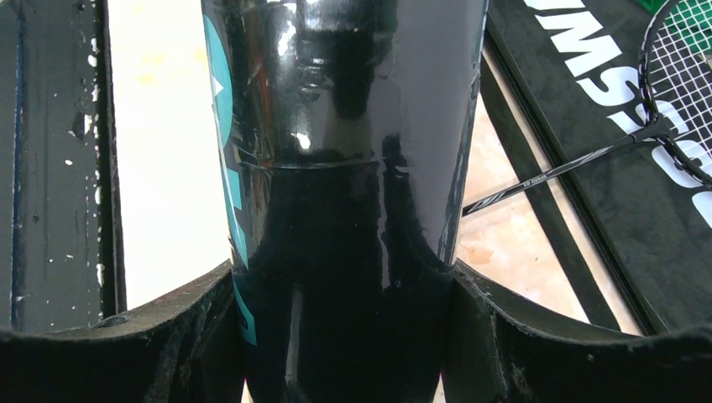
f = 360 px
The fingertips would draw even with the racket after a forward move of 21.2 centimeters.
Seen from the wrist camera, the black tube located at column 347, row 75 is offset from the fingertips by 0.2 centimeters right.
In this image, the racket sits on the gripper's right.
